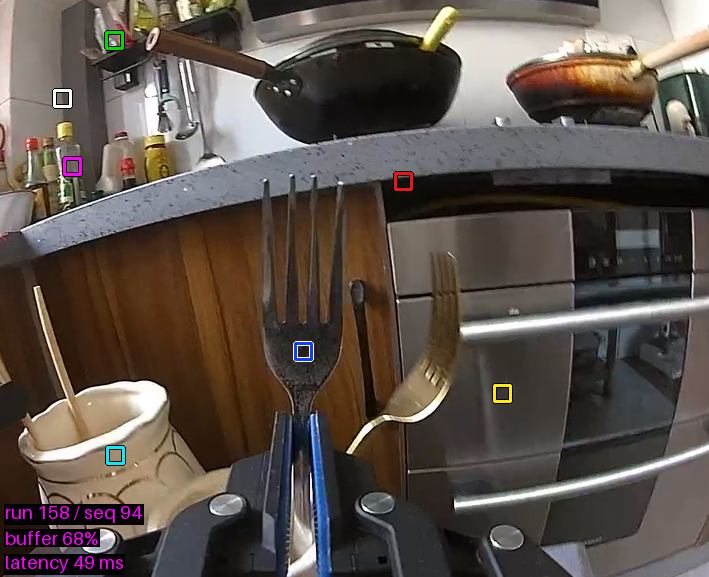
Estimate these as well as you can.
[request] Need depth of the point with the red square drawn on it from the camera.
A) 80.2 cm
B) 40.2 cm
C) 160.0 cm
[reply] B) 40.2 cm
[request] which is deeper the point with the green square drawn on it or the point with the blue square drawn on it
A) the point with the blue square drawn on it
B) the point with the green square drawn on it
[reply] B) the point with the green square drawn on it
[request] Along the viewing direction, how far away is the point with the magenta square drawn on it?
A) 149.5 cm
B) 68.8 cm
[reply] B) 68.8 cm
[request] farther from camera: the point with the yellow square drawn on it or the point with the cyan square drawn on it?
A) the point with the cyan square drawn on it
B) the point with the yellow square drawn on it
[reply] B) the point with the yellow square drawn on it
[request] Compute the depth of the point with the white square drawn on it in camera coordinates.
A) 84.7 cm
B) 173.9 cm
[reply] A) 84.7 cm
